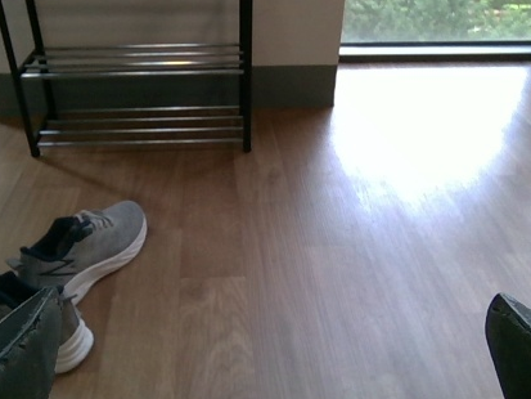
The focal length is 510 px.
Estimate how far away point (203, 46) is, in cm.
123.2
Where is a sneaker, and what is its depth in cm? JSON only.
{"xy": [91, 243], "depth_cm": 78.1}
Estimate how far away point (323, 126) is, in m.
1.229
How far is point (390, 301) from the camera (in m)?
0.770
